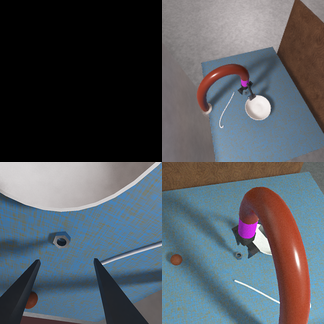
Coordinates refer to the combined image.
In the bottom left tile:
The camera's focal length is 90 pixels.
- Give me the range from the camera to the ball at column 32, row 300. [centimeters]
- approximately 23.5cm
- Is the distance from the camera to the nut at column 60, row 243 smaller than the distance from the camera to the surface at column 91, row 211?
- nope
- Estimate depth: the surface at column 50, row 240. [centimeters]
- approximately 15.6cm
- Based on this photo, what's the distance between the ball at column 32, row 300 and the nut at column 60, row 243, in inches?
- approximately 8.3in
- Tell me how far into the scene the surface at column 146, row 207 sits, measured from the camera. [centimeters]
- approximately 13.1cm
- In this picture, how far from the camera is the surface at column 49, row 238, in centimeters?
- approximately 15.4cm
